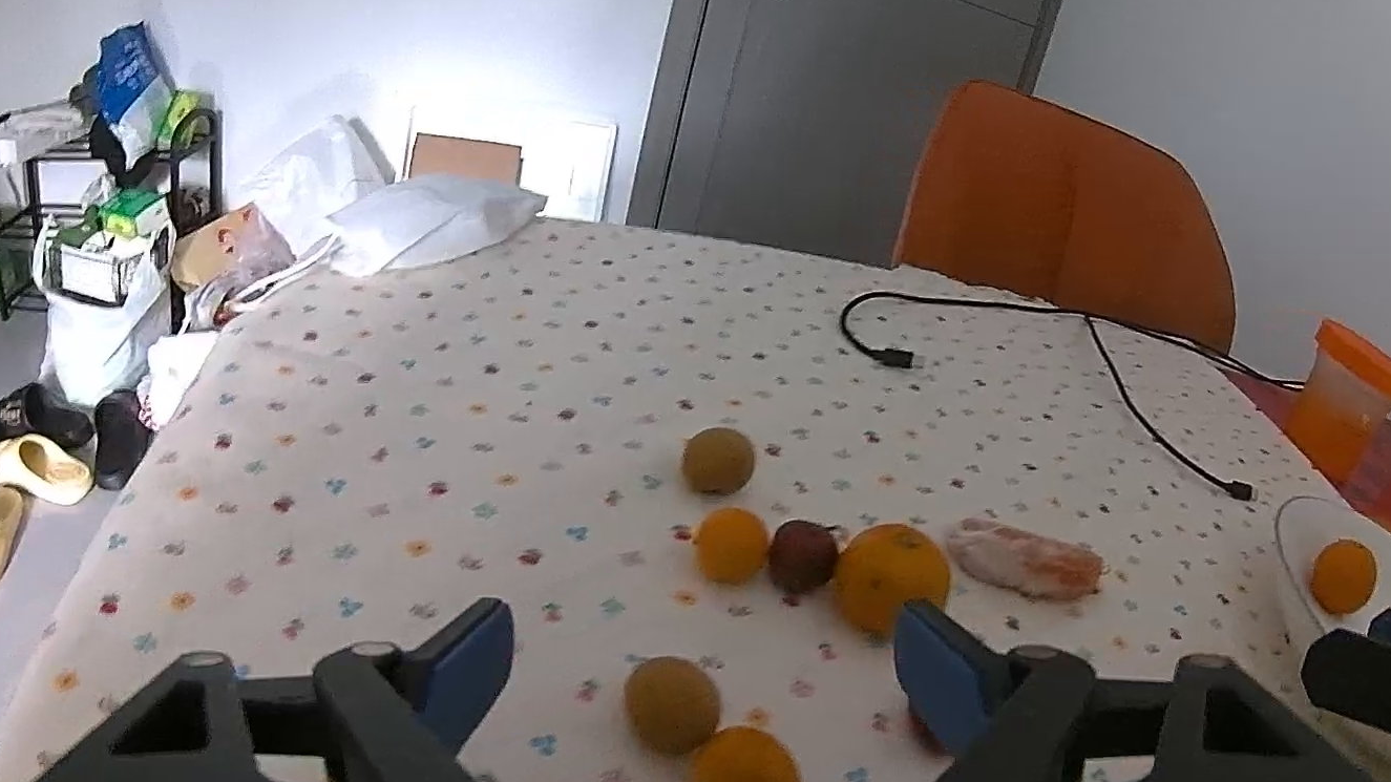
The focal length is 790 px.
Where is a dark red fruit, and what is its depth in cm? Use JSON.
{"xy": [804, 555], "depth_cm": 26.4}
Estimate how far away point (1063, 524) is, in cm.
34.6
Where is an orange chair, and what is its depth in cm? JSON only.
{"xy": [1065, 219], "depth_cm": 82.5}
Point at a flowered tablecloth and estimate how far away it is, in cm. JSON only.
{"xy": [466, 398], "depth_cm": 32.4}
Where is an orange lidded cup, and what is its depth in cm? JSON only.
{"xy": [1348, 398], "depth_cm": 47.4}
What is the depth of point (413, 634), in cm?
21.6
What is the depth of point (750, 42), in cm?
157.1
